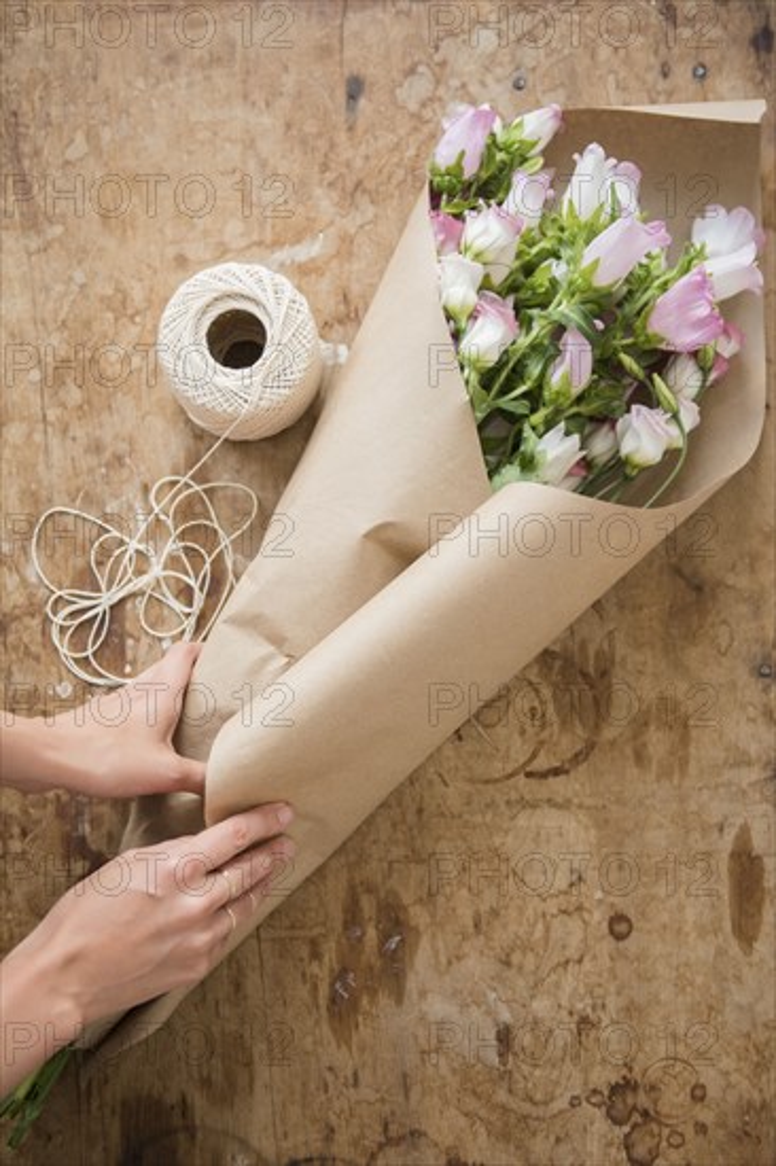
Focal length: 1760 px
> what depth is the ball of twine at
A) 4.741 m
B) 2.344 m
C) 0.573 m
D) 1.159 m
D)
> Next, the distance between the surface at (516, 401) and the ball of twine at (240, 350).
A) 0.294 m
B) 0.130 m
C) 0.196 m
C)
> Estimate depth: the surface at (516, 401).
A) 1.629 m
B) 1.083 m
B)
> How far into the scene is the brown kraft paper, counting from the camera?
A) 1.101 m
B) 0.674 m
C) 1.800 m
D) 2.943 m
A)
> What's the z-distance of the white flower at (730, 249) from the camera?
A) 0.278 m
B) 0.558 m
C) 1.121 m
C)
> Checking: how far is the surface at (132, 185) from my camera right now?
A) 2.348 m
B) 1.213 m
C) 0.324 m
D) 0.627 m
B)
> Compute the depth of the bouquet of flowers at (579, 306) in camera coordinates.
A) 0.569 m
B) 1.061 m
B)
